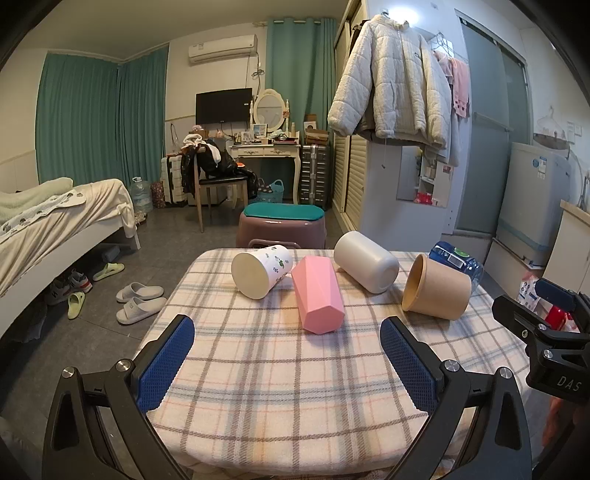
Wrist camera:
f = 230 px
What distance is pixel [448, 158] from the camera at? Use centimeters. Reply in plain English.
About 98.7 centimeters.
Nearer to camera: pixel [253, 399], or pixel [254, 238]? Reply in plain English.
Pixel [253, 399], by the look of it.
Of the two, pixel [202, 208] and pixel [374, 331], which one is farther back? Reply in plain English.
The farther one is pixel [202, 208].
